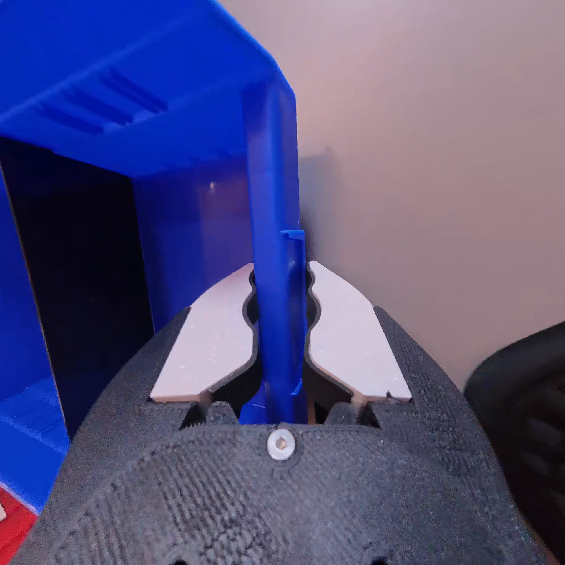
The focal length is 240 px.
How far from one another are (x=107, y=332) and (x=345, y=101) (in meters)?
0.220

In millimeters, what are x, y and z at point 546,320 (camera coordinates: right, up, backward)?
(123, -17, -110)

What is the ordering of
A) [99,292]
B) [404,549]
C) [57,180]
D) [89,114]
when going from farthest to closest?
1. [99,292]
2. [57,180]
3. [89,114]
4. [404,549]

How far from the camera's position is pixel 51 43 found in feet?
0.253

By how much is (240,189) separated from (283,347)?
105 mm

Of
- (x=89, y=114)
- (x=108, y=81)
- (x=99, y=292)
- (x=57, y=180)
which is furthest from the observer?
(x=99, y=292)

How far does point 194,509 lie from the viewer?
41mm

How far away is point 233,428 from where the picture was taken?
5.2 centimetres

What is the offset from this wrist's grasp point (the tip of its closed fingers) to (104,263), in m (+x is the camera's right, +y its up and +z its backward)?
(-0.130, 0.005, -0.030)

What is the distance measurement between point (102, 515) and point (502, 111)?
0.181 m

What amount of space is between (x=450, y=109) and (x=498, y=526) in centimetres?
14.6

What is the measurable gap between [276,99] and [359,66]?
6.4 cm

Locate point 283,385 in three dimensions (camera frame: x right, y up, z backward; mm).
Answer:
(1, -49, -113)

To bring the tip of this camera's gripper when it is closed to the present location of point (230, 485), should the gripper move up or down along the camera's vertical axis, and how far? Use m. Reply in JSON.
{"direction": "down", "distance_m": 0.047}

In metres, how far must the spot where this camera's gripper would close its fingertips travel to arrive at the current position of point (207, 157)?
0.089

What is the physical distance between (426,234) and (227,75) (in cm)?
11.4

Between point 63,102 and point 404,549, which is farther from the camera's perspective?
point 63,102

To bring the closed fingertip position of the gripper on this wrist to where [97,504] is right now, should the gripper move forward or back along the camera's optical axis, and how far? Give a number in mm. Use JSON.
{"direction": "back", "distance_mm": 103}

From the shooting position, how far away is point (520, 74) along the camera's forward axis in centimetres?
9.9

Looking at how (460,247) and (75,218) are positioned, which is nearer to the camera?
(460,247)

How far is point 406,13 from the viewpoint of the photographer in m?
0.109

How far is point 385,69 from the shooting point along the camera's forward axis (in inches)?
4.56

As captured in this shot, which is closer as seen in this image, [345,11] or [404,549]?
[404,549]

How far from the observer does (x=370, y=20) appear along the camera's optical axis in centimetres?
11.5

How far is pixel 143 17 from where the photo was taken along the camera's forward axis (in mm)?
68

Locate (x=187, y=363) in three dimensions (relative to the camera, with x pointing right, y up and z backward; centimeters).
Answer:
(-2.9, -2.4, -7.1)

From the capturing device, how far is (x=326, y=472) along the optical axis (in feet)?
0.150
